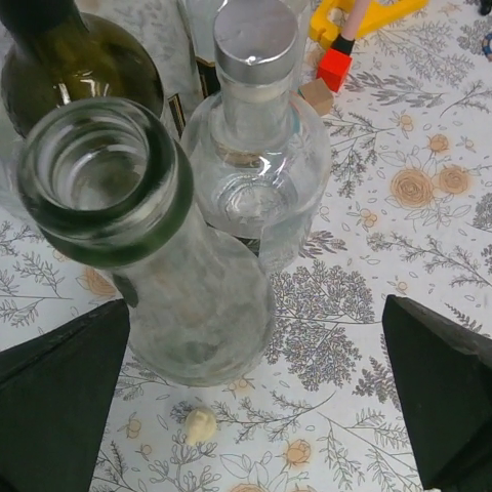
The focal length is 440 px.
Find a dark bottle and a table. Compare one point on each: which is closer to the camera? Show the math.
Dark bottle: pixel (76, 72), depth ~ 17.8 cm
Table: pixel (486, 185), depth ~ 40.7 cm
Depths: 17.8 < 40.7
Closer: dark bottle
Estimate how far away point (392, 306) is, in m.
0.145
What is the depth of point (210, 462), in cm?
33.6
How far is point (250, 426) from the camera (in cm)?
34.4
